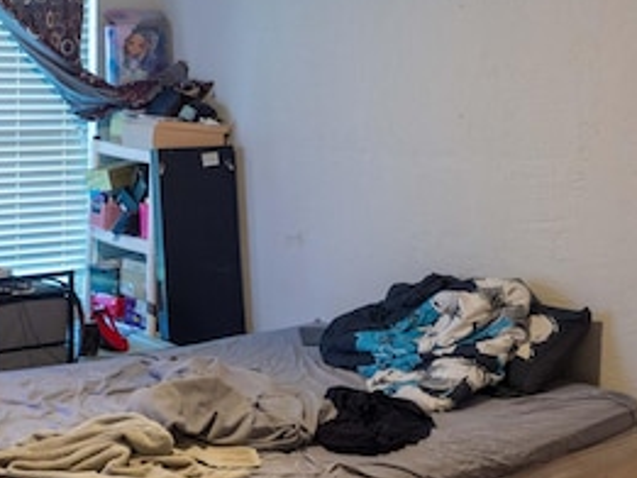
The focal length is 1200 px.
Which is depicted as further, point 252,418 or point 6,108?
point 6,108

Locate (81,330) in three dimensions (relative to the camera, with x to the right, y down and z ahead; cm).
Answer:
(-103, 40, 515)

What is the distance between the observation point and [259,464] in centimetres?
305

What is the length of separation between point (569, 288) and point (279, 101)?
1710 mm

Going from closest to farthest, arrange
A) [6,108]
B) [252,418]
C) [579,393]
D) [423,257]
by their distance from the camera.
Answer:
[252,418] → [579,393] → [423,257] → [6,108]

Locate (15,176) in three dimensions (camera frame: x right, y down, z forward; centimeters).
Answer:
(-142, -29, 554)

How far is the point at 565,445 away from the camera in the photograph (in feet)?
11.6

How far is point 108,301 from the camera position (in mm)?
5570

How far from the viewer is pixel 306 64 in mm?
5119

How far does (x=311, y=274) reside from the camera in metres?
5.14

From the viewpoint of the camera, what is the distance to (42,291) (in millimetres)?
4809

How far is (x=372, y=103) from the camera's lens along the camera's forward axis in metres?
4.81

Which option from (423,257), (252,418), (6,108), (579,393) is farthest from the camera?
(6,108)

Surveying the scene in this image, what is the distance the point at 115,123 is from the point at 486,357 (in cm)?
239

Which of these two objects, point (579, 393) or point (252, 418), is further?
point (579, 393)

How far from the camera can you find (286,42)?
5.21 meters

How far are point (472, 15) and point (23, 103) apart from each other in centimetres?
223

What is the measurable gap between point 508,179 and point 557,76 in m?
0.39

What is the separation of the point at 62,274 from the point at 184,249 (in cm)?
55

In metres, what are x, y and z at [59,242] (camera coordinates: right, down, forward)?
(-1.26, 0.02, 5.75)

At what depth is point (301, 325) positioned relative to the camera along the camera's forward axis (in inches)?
193

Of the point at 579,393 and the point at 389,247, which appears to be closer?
the point at 579,393

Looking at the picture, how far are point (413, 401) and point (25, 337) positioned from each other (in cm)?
180
